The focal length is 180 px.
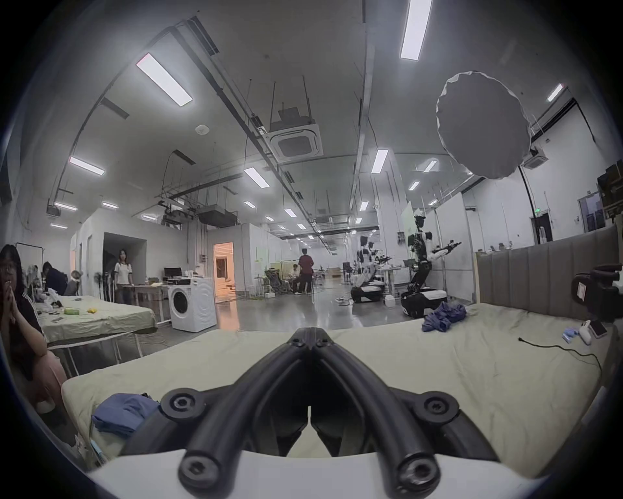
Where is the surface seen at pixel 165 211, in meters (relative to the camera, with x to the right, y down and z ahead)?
(-5.920, -1.584, 5.874)

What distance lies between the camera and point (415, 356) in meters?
0.57

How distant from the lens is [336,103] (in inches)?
164.31

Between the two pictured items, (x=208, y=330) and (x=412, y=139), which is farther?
(x=412, y=139)

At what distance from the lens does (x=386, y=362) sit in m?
0.57

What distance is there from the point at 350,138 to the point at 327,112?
1.58m

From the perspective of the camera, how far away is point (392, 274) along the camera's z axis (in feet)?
13.25

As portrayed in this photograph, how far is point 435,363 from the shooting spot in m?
0.47

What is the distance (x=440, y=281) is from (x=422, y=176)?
658.9cm

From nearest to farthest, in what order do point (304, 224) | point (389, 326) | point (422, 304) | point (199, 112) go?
point (389, 326) < point (422, 304) < point (199, 112) < point (304, 224)

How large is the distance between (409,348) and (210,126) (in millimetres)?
6477

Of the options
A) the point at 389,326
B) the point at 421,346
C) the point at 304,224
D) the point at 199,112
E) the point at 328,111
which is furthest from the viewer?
the point at 304,224

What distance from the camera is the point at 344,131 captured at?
544.4cm

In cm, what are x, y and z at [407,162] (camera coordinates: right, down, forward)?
(435.1, -397.0, 702.3)

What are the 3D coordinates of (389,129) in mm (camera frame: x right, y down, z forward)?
(2784, -4288, 5278)

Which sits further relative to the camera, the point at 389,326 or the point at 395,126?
the point at 395,126

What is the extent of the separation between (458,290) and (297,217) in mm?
7618

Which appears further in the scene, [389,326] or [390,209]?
[390,209]

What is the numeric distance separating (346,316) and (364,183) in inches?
244.21

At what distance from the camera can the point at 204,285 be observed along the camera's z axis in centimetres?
264.1

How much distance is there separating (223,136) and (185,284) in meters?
4.95

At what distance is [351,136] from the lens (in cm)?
567.8

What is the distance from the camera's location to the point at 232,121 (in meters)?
4.28
